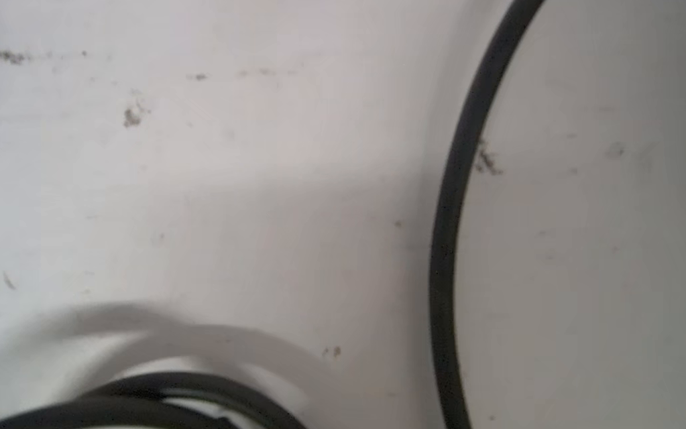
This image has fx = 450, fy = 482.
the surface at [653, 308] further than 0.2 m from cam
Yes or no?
no
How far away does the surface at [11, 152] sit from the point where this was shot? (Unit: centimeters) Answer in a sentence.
From where the picture was taken, the surface at [11, 152] is about 9.5 cm away.
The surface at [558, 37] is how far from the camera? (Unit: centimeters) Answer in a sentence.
The estimated depth of the surface at [558, 37] from the camera is 10.6 cm.
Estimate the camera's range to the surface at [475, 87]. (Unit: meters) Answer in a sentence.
The surface at [475, 87] appears at a camera distance of 0.102 m.
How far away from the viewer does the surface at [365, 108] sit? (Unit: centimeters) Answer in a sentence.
The depth of the surface at [365, 108] is 10.1 cm.
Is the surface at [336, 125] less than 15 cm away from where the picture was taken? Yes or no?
yes
